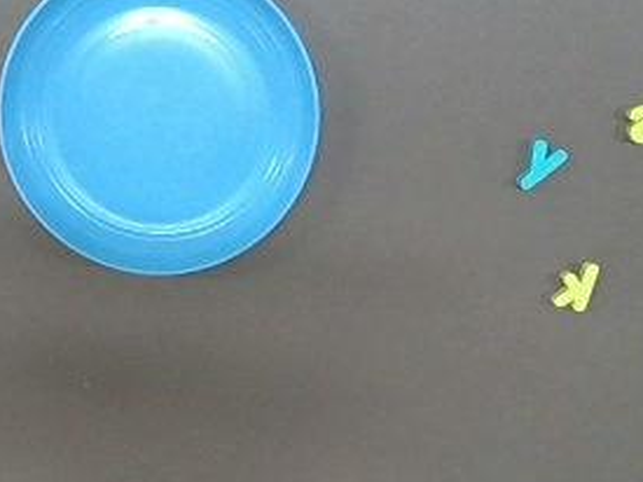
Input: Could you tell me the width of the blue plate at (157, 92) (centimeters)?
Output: 19.7 cm or so.
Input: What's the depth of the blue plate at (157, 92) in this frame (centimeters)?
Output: Its depth is about 56.8 cm.
